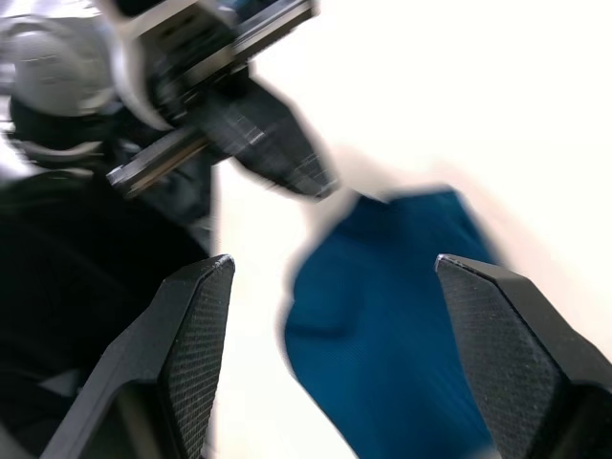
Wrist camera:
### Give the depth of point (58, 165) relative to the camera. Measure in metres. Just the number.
0.281

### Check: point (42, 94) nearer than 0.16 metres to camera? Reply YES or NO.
NO

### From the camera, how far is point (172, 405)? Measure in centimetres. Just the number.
6.0

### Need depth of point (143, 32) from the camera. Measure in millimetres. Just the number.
140

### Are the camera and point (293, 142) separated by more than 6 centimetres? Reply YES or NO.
YES

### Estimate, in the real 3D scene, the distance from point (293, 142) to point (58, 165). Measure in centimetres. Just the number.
23.3

